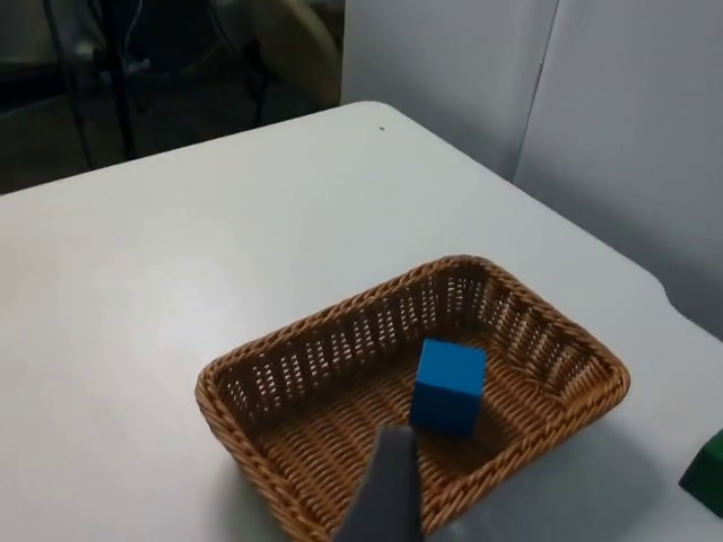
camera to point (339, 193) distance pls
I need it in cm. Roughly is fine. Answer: From the viewpoint of this photo, point (339, 193) is 83 centimeters away.
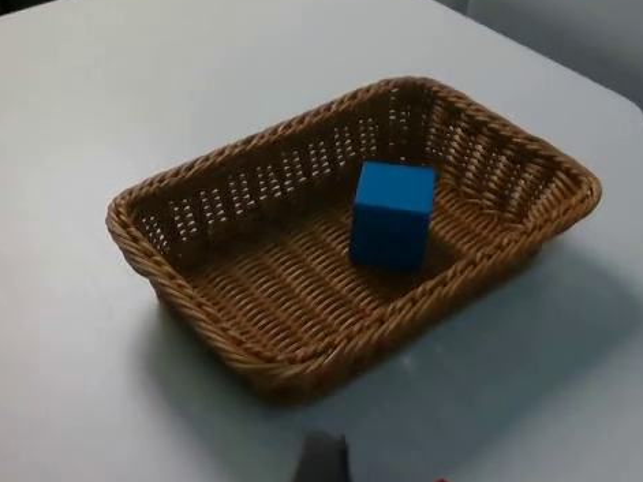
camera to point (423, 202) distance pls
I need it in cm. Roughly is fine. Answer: From the viewpoint of this photo, point (423, 202) is 56 centimeters away.
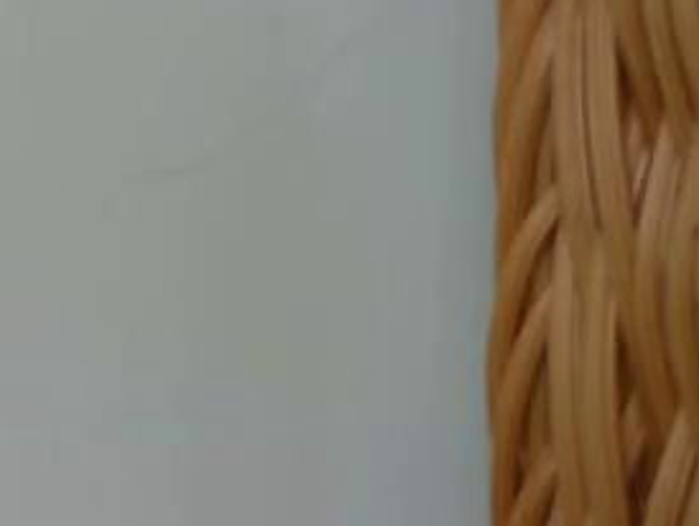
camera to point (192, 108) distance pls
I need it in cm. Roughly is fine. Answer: From the viewpoint of this photo, point (192, 108) is 26 centimeters away.
